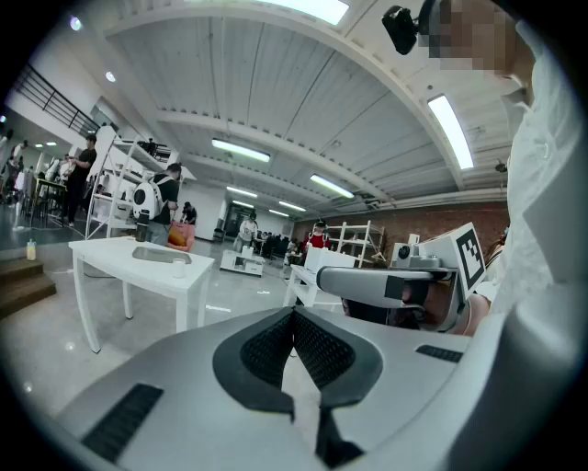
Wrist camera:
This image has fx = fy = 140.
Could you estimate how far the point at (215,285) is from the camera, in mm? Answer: ~2189 mm
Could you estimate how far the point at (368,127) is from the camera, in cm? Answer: ~161.0 cm
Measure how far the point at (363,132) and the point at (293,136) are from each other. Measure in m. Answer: ~1.239 m
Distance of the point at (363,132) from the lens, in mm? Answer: ~1730 mm
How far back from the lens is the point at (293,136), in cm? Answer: ~227.7 cm
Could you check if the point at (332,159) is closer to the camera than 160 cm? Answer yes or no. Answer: No
